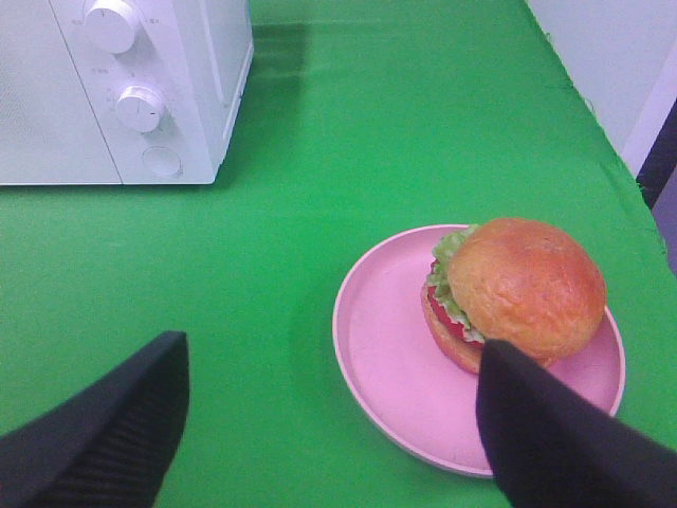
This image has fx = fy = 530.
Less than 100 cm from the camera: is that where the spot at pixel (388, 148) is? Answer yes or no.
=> yes
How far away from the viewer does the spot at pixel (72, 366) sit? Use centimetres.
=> The spot at pixel (72, 366) sits about 40.7 cm away.
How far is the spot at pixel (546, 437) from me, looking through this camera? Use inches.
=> It's about 3.6 in away.
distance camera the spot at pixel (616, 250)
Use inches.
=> The depth is 18.6 in.
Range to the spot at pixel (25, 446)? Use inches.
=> Approximately 2.8 in.
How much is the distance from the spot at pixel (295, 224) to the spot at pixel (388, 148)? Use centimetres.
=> Roughly 15.2 cm in a straight line.
